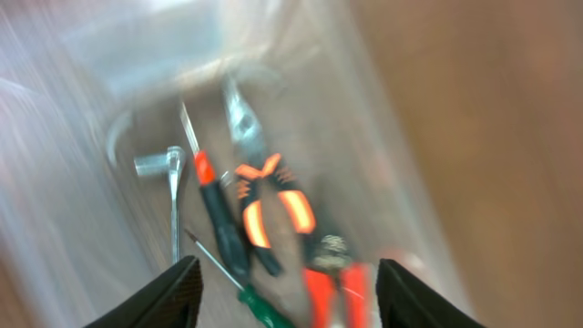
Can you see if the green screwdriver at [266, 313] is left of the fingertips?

Yes.

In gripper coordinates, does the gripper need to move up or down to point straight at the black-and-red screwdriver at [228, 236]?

down

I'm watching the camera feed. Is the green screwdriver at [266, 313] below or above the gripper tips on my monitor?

Below.

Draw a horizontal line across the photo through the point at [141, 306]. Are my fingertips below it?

No.

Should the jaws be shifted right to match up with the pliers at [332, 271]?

Yes.

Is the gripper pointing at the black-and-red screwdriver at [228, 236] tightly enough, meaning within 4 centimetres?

No.

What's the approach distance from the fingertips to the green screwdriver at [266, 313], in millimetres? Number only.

91

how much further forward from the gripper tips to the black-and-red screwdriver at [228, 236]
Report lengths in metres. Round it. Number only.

0.11

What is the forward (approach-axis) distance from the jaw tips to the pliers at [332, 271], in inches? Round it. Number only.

5

